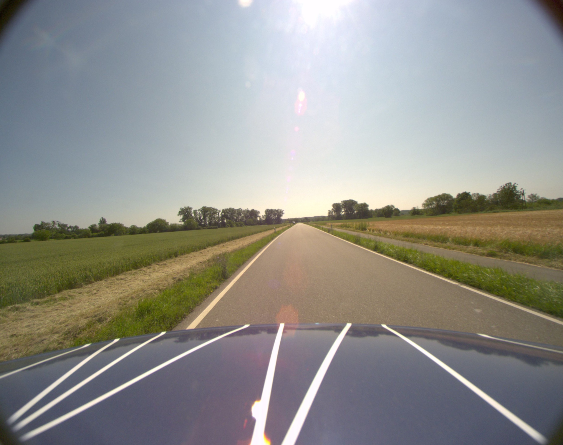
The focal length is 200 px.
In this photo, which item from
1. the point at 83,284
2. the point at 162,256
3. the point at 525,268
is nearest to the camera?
the point at 525,268

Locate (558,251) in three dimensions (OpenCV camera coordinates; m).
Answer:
(9.68, 0.95, 6.95)

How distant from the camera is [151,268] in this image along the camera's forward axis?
37.3ft

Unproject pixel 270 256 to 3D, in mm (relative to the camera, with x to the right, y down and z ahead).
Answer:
(-606, 1544, 9585)

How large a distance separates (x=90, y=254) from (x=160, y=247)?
582cm

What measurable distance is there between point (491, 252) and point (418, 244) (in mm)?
4056

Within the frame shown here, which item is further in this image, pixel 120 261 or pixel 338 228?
pixel 338 228

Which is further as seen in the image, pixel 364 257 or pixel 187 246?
pixel 187 246

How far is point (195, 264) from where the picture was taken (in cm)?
1136

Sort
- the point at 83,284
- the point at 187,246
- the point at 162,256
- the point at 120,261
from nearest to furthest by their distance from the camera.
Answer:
the point at 83,284 < the point at 120,261 < the point at 162,256 < the point at 187,246

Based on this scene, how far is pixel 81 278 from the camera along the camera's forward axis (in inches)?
346

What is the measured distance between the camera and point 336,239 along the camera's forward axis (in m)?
16.8

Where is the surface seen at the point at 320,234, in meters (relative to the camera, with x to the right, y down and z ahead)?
(4.20, 1.14, 21.94)

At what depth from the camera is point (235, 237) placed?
28737mm

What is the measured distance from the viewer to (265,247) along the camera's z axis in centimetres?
1328

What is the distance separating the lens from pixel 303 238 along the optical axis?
18.1m

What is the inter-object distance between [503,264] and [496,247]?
2.19 meters

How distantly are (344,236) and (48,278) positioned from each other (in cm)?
1707

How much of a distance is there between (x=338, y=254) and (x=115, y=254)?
61.0ft

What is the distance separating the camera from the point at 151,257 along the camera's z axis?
12887 mm

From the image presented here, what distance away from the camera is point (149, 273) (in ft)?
34.9

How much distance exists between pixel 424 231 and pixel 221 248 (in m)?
18.4

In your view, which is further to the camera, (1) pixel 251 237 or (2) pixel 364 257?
(1) pixel 251 237
